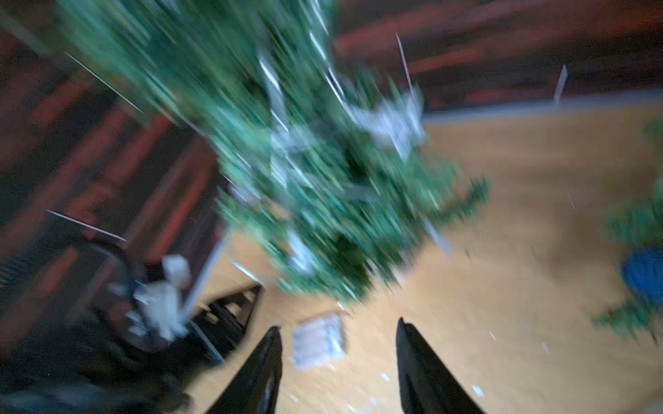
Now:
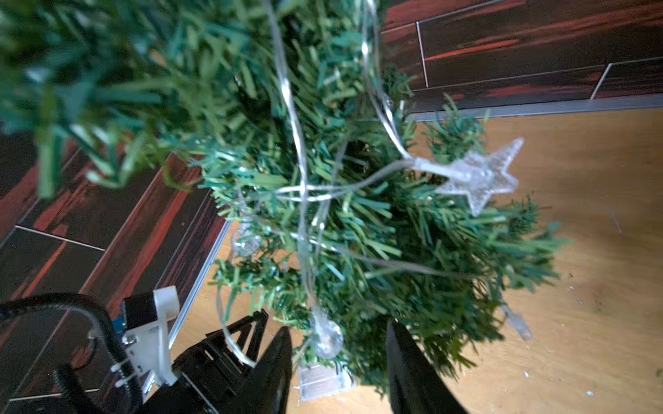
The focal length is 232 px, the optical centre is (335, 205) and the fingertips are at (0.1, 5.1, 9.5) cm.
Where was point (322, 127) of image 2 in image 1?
[298, 101]
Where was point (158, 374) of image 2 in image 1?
[171, 325]
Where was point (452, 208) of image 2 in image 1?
[391, 159]
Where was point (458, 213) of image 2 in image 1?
[395, 162]
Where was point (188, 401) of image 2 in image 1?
[196, 348]
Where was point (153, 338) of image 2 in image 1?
[167, 299]
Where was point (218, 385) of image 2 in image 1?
[222, 337]
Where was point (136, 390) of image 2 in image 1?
[153, 335]
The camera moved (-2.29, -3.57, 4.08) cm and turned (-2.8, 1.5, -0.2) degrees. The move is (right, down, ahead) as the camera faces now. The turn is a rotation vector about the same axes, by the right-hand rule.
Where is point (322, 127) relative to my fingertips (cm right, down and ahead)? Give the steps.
In image 1: (298, 101)
Lens distortion: small, but non-square pixels can throw off triangulation
Estimated depth ≈ 9.2 cm
Right of the camera ≈ -0.5 cm
Down from the camera ≈ -2.9 cm
From the fingertips = (right, down, depth) − fingertips = (-0.5, -2.9, 9.2) − (0.1, 5.1, 9.5) = (-0.6, -8.0, -0.3) cm
Between the fingers? no
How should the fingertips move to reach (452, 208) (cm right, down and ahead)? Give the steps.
In image 1: (391, 159)
Lens distortion: small
With the camera's turn undone = (391, 159) rotated by (2.8, -1.5, 0.2) degrees = (385, 148)
Shift in x = 385 − 452 = -67 px
Pixels from centre = 385 − 335 = 50 px
Depth = (focal length × move right − pixels from centre × move ahead) / shift = (232 × (-2.29) − 50 × 4.08) / (-67) = (-531.28 − 204) / (-67) = -735.28 / (-67) = 11.0 cm
Right of the camera = (x − centre x) × depth / focal length = (452 − 335) × 11.0 / 232 = 5.5 cm
Down from the camera = (y − centre y) × depth / focal length = (208 − 205) × 11.0 / 232 = 0.1 cm
From the fingertips = (right, down, depth) − fingertips = (5.5, 0.1, 11.0) − (0.1, 5.1, 9.5) = (5.4, -5.0, 1.5) cm
Between the fingers? no
